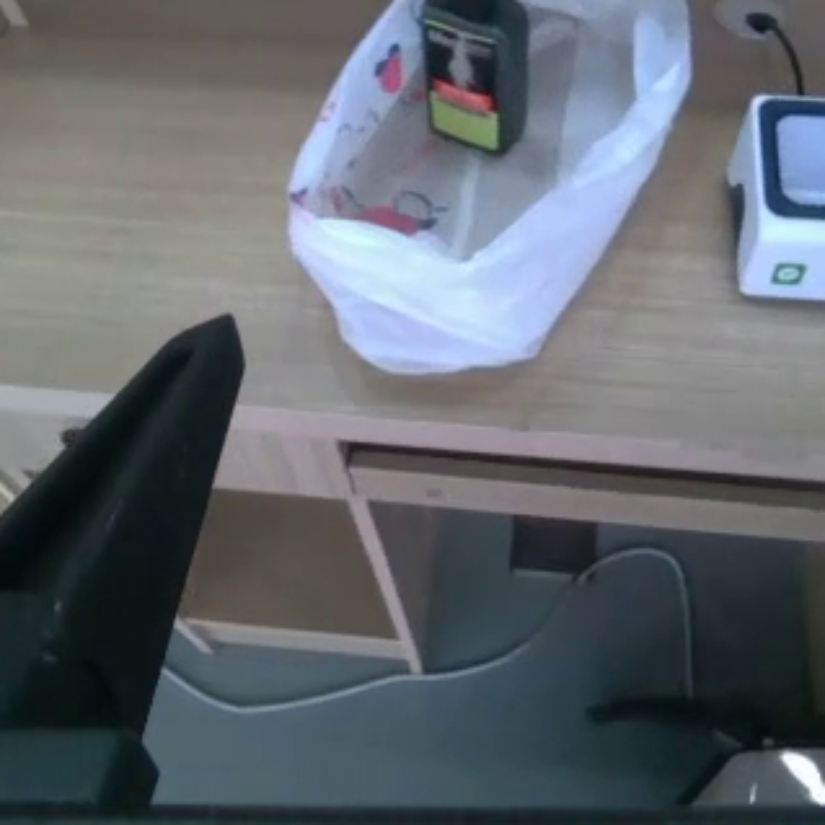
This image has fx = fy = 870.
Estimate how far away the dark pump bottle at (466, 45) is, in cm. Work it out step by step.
Physical size ≈ 6.3 cm
Endpoints: (425, 45), (526, 45)
Size in the image = 526 - 425 = 101 px
Depth = focal length · physical size / size in the image = 870 · 6.3 / 101 = 54.3 cm
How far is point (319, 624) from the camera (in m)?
1.026
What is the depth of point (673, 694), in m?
1.093
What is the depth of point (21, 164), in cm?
59.9
